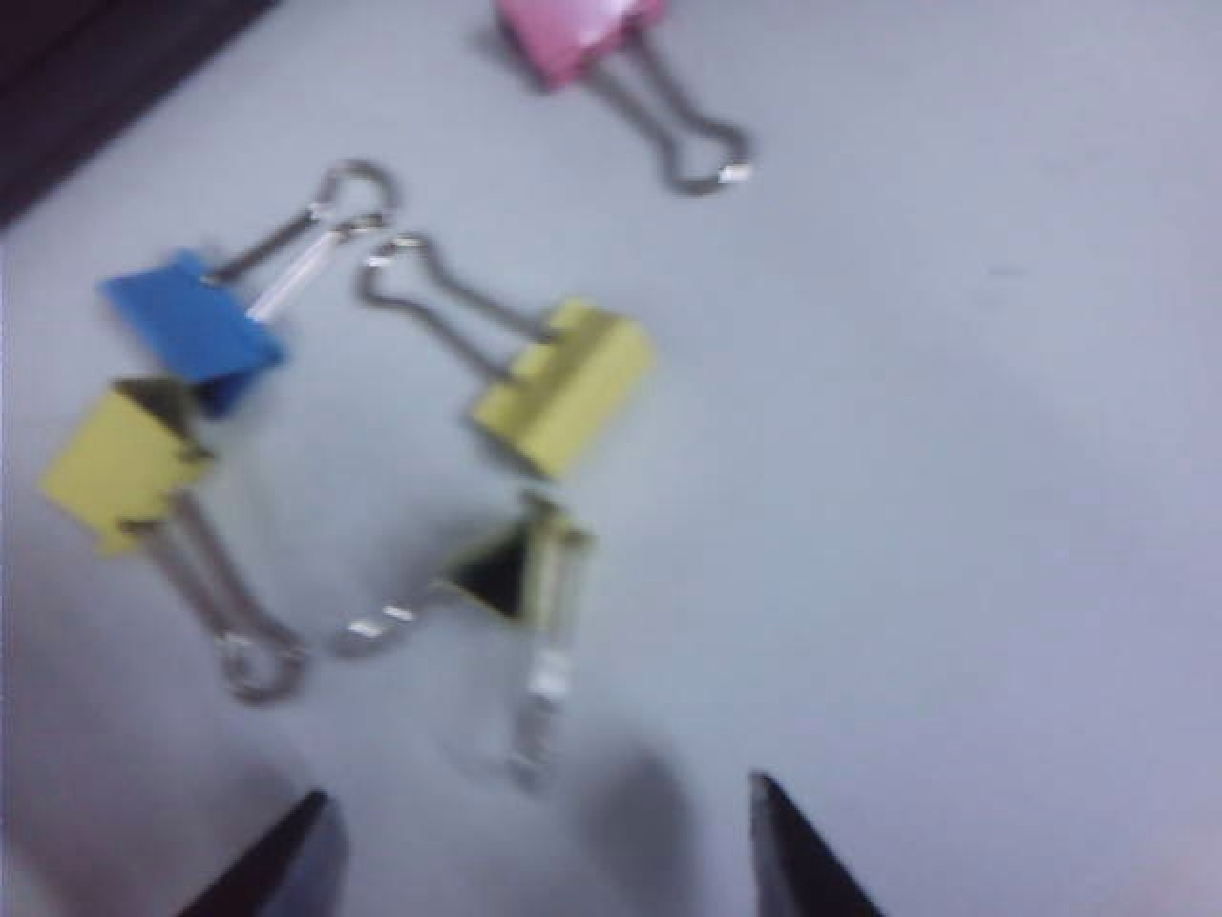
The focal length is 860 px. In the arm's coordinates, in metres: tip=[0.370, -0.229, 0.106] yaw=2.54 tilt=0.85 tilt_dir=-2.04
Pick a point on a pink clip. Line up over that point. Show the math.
Pink clip: at (562, 33)
Where the gripper would land: (589, 800)
Offset right in the image ≈ -0.006 m
Offset up in the image ≈ 0.122 m
Image right, in the arm's axes = (cos(yaw), sin(yaw)) = (cos(2.54), sin(2.54)) = (-0.824, 0.566)
Image up, in the arm's axes = (-sin(yaw), cos(yaw)) = (-0.566, -0.824)
Move = offset right * image right + offset up * image up = -0.006 * (-0.824, 0.566) + 0.122 * (-0.566, -0.824) = (-0.064, -0.104) m
Target = tip + move = (0.370, -0.229) + (-0.064, -0.104) = (0.306, -0.333) m
Length of the move = sqrt((-0.064)^2 + (-0.104)^2) = 0.122 m
Lined up before moving (within 0.02 m)? 0.122 >= 0.02, so no
